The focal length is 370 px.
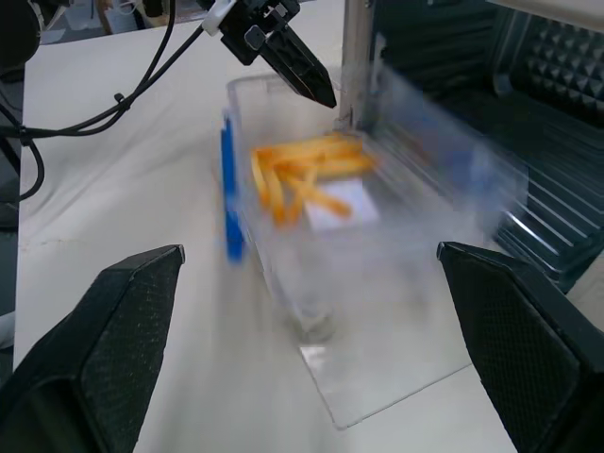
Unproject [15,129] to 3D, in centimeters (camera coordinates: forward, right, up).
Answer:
(40.1, -30.3, 10.3)

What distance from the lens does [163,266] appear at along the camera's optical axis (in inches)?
3.39

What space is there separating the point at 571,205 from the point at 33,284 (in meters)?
0.417

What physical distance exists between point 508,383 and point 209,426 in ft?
0.585

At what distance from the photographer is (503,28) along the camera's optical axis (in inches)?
14.84

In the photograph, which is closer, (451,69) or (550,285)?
(550,285)

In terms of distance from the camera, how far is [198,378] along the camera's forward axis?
22.3 centimetres

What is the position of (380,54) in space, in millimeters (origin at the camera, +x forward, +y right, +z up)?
(326, 75, 149)

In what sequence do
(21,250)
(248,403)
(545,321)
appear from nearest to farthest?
(545,321) → (248,403) → (21,250)

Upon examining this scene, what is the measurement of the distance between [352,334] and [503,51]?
0.351 m

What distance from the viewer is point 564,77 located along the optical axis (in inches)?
14.69

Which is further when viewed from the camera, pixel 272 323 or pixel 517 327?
pixel 272 323

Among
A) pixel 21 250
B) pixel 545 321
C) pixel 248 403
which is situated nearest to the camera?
pixel 545 321

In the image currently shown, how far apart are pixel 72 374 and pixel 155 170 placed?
357mm

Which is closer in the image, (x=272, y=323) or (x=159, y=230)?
(x=272, y=323)

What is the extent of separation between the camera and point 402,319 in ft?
0.802

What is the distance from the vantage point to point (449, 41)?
0.358 metres

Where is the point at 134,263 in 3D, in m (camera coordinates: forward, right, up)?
(0.078, -0.034, -0.008)

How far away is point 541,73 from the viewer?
15.38 inches

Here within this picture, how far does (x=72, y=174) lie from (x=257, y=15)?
25.3cm

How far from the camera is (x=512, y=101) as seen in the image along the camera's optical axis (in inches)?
15.82

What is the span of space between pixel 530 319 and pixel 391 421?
6.44 inches

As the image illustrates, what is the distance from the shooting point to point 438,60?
1.195 ft
